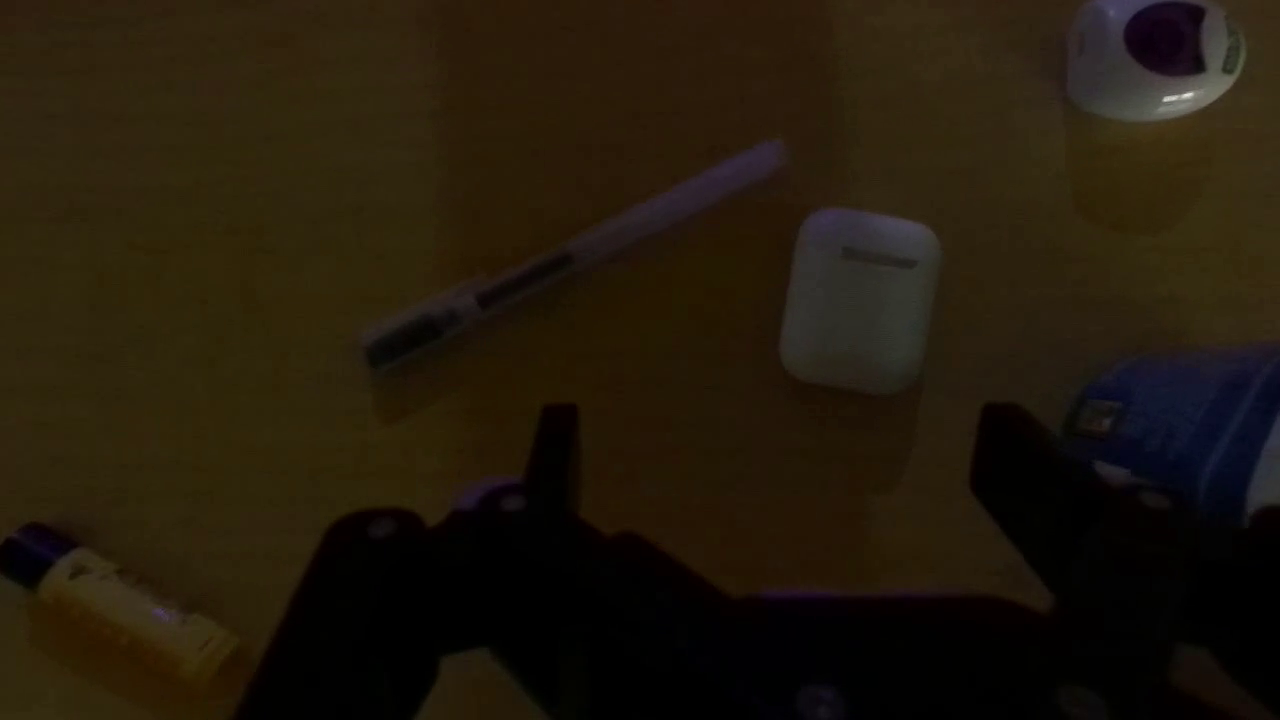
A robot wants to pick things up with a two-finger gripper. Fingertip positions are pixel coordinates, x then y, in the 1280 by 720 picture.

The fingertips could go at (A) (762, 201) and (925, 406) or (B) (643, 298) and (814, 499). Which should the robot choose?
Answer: A

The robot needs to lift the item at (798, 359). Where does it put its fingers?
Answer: [[747, 288], [949, 320]]

